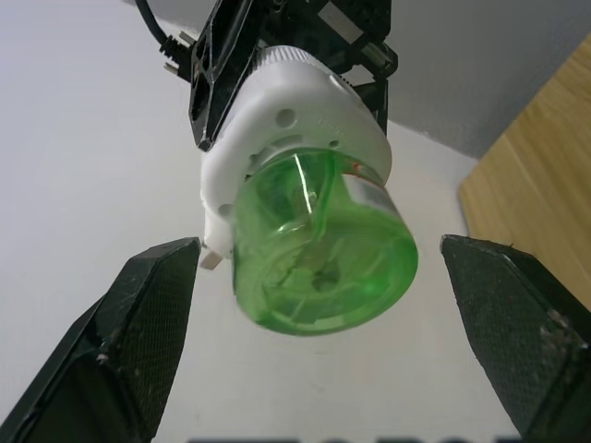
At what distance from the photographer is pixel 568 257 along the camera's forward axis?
33.5 centimetres

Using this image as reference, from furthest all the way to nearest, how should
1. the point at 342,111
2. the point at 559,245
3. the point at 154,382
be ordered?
1. the point at 559,245
2. the point at 342,111
3. the point at 154,382

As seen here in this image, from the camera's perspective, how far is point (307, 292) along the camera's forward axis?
0.10 metres

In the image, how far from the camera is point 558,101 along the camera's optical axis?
40.3cm

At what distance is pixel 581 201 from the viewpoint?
33.8 cm

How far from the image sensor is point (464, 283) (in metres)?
0.09

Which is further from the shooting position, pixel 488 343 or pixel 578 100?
pixel 578 100

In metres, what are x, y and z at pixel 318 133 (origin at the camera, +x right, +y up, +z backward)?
(0.007, 0.024, -0.102)

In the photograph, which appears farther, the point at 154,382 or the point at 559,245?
the point at 559,245

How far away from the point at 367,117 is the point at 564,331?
0.07 meters

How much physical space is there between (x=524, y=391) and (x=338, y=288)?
47mm

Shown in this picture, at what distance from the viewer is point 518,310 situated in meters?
0.07

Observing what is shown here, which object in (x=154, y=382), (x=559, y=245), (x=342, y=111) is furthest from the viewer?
(x=559, y=245)

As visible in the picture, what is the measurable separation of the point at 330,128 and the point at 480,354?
0.227ft

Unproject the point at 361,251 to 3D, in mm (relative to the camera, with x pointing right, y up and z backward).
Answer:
(17, -8, -89)

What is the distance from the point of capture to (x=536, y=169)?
40.9cm

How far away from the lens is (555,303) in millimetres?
64

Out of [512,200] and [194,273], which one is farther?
[512,200]

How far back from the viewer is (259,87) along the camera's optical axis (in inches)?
4.01

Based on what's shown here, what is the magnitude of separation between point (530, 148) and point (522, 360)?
17.56 inches

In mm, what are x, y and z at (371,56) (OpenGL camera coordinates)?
(35, 74, -163)
